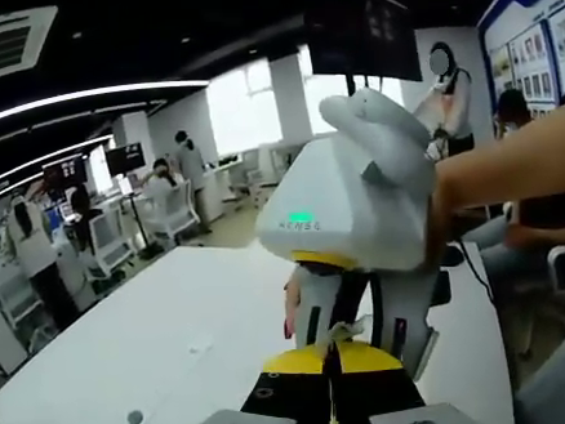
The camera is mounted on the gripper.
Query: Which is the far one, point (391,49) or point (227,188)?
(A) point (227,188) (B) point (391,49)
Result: A
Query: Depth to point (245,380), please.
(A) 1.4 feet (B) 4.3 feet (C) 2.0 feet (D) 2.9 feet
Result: A
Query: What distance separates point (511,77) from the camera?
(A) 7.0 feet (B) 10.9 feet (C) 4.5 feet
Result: A
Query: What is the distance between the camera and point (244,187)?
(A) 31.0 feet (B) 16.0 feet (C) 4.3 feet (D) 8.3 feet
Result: B
